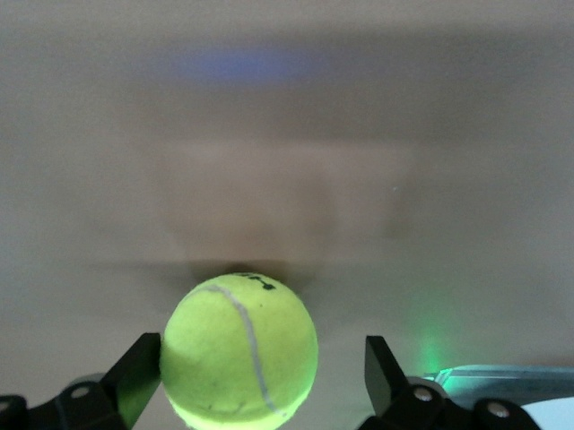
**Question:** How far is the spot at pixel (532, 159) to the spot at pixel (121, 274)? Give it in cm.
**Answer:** Approx. 16.9 cm.

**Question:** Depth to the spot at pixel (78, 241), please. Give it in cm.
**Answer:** Approx. 14.3 cm.

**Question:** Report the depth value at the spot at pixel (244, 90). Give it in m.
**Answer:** Approx. 0.105 m.

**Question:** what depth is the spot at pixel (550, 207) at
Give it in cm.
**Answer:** Approx. 13.1 cm.

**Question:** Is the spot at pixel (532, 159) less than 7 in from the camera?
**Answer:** Yep.

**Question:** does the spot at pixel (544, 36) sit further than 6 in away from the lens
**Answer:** Nope.

